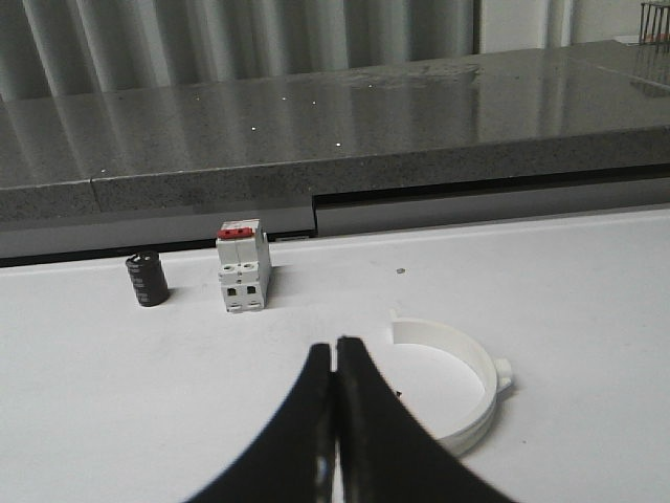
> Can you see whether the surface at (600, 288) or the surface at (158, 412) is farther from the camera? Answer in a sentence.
The surface at (600, 288), it's more distant.
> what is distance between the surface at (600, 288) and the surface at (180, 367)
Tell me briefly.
Somewhere around 35.7 centimeters.
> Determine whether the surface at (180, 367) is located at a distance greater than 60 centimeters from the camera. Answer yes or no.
No
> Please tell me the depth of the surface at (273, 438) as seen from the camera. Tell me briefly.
Estimated at 7.6 centimeters.
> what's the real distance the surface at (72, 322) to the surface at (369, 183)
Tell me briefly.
Estimated: 31.9 centimeters.
